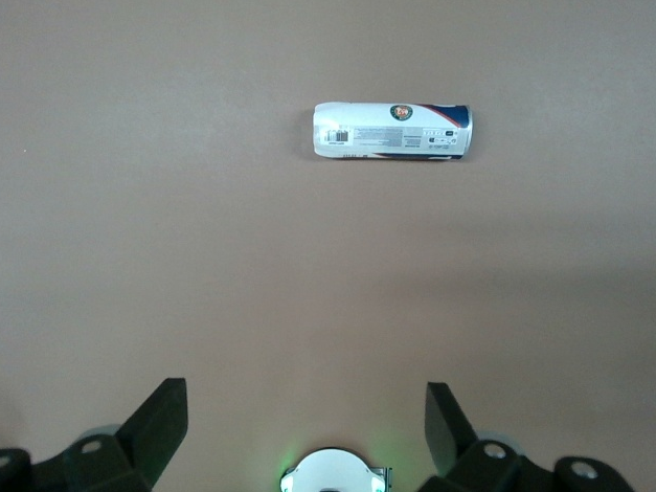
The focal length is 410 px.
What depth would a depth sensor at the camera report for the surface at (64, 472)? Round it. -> 0.10 meters
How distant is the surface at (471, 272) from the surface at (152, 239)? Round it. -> 0.52 meters
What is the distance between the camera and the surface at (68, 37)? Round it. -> 0.60 meters
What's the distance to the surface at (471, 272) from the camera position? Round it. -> 0.65 meters
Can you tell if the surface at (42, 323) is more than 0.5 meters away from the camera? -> Yep
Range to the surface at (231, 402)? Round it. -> 0.71 meters
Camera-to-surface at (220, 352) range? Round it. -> 0.69 meters
